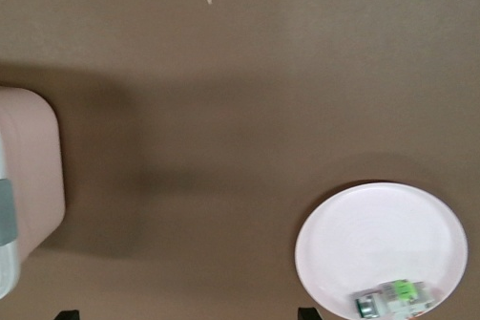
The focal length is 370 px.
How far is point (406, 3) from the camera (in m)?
0.354
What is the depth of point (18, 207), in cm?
37.6
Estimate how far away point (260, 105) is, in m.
0.414
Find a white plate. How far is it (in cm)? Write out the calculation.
Pixel: (378, 232)
Edge pixels: (296, 253), (467, 253)
Size in pixels = 467 − 296 = 171 px
Actual size ≈ 18.5 cm
Distance = focal length × actual size ÷ size in pixels = 370 × 18.5 ÷ 171 = 40.0 cm
